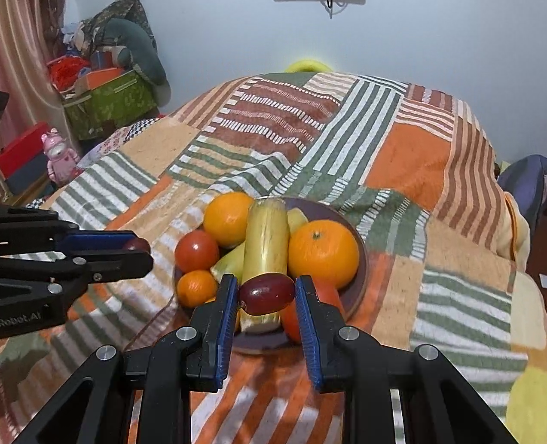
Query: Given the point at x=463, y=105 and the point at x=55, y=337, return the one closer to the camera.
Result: the point at x=55, y=337
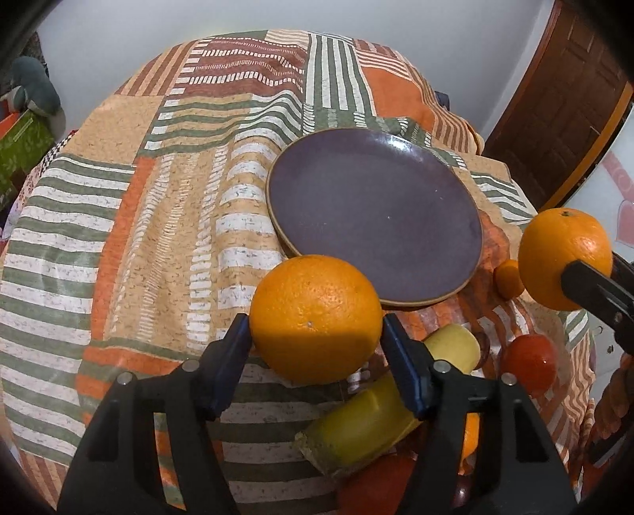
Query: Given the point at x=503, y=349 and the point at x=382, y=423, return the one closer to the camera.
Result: the point at x=382, y=423
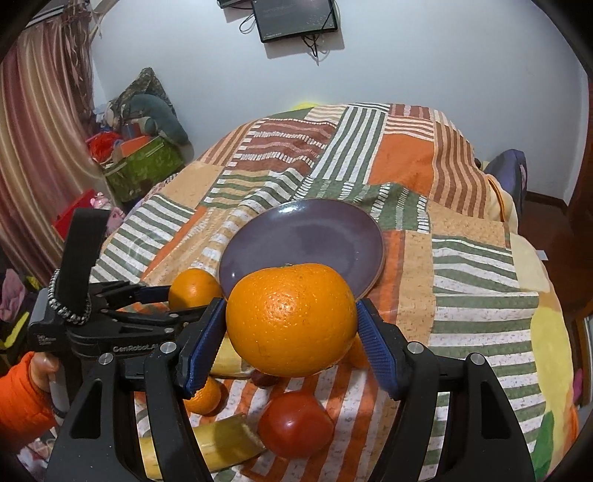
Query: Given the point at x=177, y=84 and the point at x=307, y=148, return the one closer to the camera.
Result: the point at x=307, y=148
